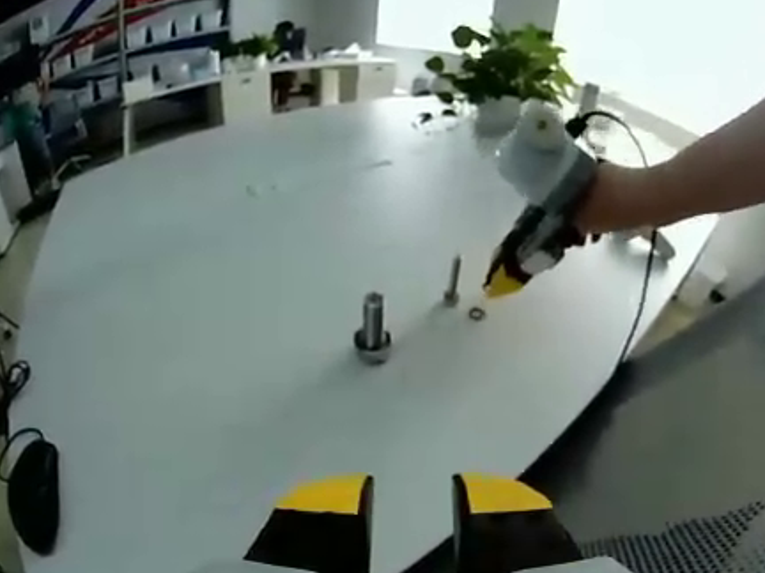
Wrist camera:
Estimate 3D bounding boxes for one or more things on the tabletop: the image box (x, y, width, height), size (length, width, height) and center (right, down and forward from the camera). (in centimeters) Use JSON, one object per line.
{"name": "large metal bolt", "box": [354, 292, 37, 72], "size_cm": [2.9, 2.3, 6.5], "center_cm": [-0.8, 4.2, 33.0]}

